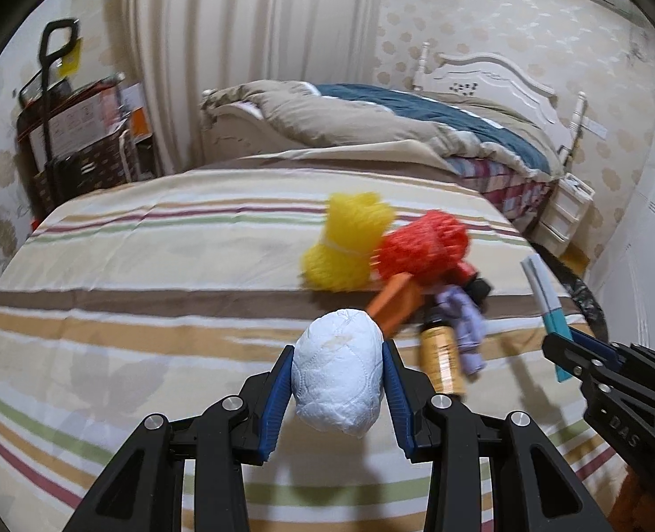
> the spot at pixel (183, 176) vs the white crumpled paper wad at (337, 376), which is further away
spot at pixel (183, 176)
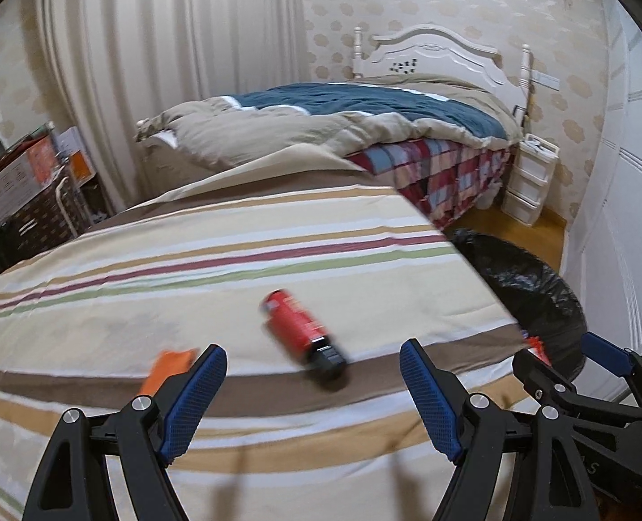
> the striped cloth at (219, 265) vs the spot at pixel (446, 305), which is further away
striped cloth at (219, 265)
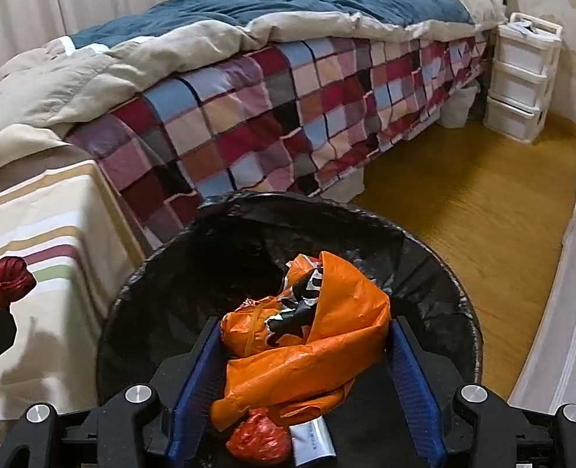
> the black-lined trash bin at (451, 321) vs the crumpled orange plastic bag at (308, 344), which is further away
black-lined trash bin
